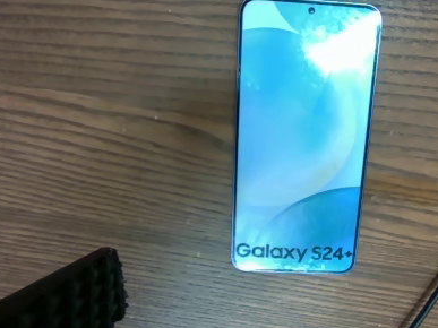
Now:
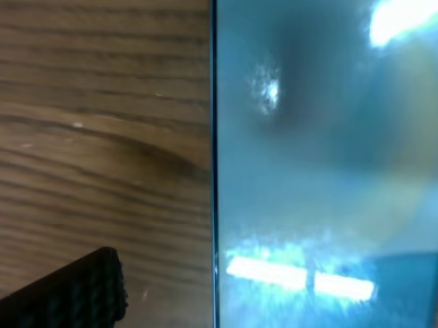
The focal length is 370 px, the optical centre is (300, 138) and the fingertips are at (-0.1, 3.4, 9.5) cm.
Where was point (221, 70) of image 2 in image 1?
[242, 92]
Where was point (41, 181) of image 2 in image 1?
[130, 151]
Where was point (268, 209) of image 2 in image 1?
[265, 165]
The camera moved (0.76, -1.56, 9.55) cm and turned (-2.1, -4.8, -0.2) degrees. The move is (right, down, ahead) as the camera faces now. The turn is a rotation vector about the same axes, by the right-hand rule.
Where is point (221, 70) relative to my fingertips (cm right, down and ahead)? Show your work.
In image 1: (242, 92)
Lens distortion: small
Corrected for the turn = (242, 92) rotated by (2.1, 4.8, 0.2) degrees = (273, 79)
Disparity in x = 273 - 221 = 52 px
Pixels from centre = 273 - 300 = -27 px
Depth = (focal length * move right - pixels from centre * move ahead) / disparity = (370 * 0.76 - (-27) * 9.55) / 52 = (281.2 - (-257.85)) / 52 = 539.05 / 52 = 10.4 cm
Right of the camera = (x - centre x) * depth / focal length = (221 - 300) * 10.4 / 370 = -2.2 cm
Down from the camera = (y - centre y) * depth / focal length = (70 - 138) * 10.4 / 370 = -1.9 cm
Offset = (right, down, depth) - fingertips = (-2.2, -1.9, 10.4) - (-0.1, 3.4, 9.5) = (-2.1, -5.3, 0.9) cm
Between the fingers? no
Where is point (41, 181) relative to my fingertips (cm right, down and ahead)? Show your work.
In image 1: (130, 151)
Lens distortion: small
Corrected for the turn = (130, 151) rotated by (2.1, 4.8, 0.2) degrees = (166, 137)
Disparity in x = 166 - 41 = 125 px
Pixels from centre = 166 - 300 = -134 px
Depth = (focal length * move right - pixels from centre * move ahead) / disparity = (370 * 0.76 - (-134) * 9.55) / 125 = (281.2 - (-1279.7)) / 125 = 1560.9 / 125 = 12.5 cm
Right of the camera ~ -8.9 cm
Down from the camera ~ 1.5 cm
Offset = (right, down, depth) - fingertips = (-8.9, 1.5, 12.5) - (-0.1, 3.4, 9.5) = (-8.8, -1.9, 3.0) cm
Between the fingers? no
